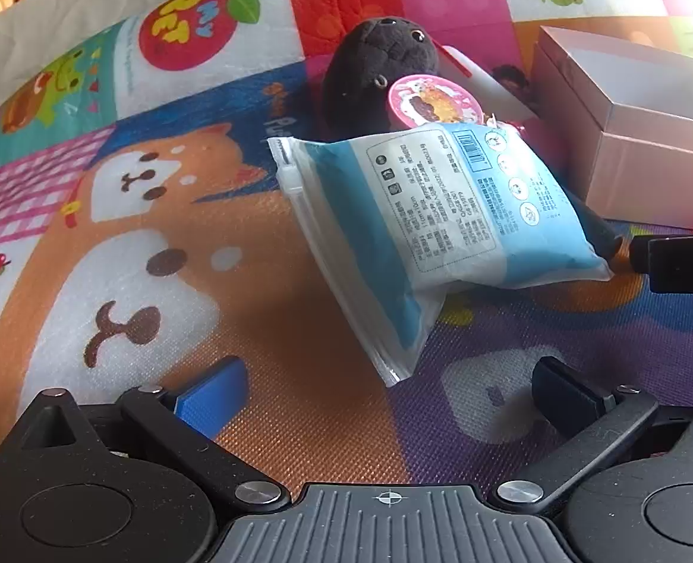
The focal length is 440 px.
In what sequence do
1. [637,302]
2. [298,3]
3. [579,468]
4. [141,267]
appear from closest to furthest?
[579,468] < [637,302] < [141,267] < [298,3]

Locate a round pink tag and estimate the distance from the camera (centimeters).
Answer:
[431,100], 23.2 centimeters

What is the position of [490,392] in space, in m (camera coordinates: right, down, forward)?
(0.049, 0.039, 0.147)

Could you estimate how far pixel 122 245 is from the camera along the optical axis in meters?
0.23

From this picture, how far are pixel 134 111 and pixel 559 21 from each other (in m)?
0.43

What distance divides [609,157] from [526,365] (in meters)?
0.12

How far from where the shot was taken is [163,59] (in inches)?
14.85

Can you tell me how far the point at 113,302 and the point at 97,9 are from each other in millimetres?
1039

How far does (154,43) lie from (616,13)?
47.9 cm

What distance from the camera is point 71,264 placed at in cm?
22.0

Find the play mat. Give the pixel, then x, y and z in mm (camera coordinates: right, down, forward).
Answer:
[148,232], at (-114, -26, 237)

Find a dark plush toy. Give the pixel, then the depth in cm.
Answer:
(380, 65), 24.0 cm

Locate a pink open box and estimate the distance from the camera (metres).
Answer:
(678, 142), 0.174 metres

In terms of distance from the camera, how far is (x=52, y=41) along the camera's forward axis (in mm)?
833

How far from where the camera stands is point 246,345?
0.566 ft

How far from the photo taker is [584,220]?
0.638 feet

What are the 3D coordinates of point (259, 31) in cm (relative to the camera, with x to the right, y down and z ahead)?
(-8.7, -23.2, 36.4)

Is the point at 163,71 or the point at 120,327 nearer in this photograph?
the point at 120,327

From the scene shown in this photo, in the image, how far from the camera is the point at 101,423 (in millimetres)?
87

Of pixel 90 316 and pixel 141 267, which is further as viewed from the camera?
pixel 141 267

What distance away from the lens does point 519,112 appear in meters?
0.25
